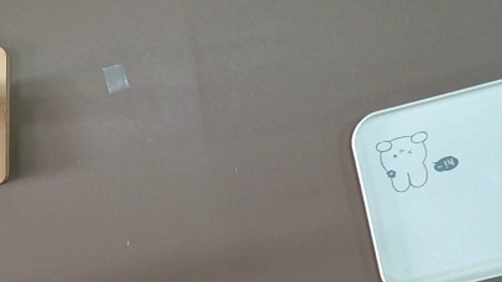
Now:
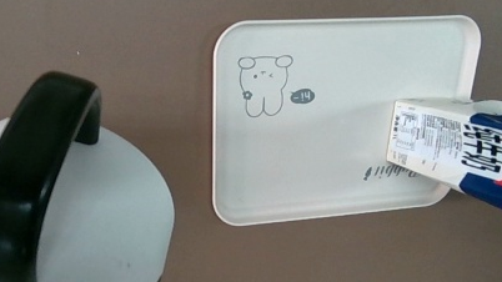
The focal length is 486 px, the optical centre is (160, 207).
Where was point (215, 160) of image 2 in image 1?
[374, 237]
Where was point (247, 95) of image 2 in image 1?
[391, 173]
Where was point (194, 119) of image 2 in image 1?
[346, 204]
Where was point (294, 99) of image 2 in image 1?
[438, 168]
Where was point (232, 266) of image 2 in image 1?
out of view
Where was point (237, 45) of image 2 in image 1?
[372, 133]
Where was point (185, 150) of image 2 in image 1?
[344, 233]
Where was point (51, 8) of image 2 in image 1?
[210, 139]
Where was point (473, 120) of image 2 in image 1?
out of view
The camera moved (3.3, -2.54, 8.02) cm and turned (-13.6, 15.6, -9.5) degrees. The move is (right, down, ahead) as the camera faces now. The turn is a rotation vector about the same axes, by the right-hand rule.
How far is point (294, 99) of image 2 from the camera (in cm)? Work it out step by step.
Match in image 1: (438, 168)
Lens distortion: small
Corrected for the turn = (438, 168) rotated by (13.6, -15.6, 9.5) degrees = (301, 92)
Disparity in x = 301 − 294 = 7 px, too small to triangulate
Depth by eye ≈ 51.6 cm
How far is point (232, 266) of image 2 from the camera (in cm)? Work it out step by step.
Match in image 1: out of view, so can't triangulate
Depth by eye ≈ 57.4 cm
